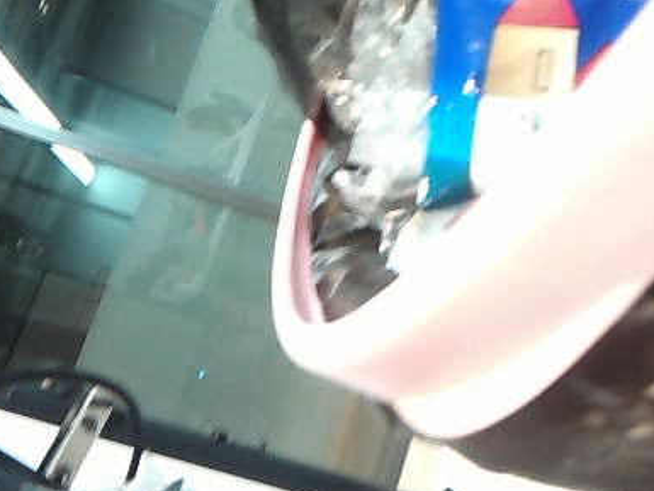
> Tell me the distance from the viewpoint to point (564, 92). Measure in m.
0.126 m.
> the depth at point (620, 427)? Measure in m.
0.081 m.
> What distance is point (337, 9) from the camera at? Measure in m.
0.168 m.
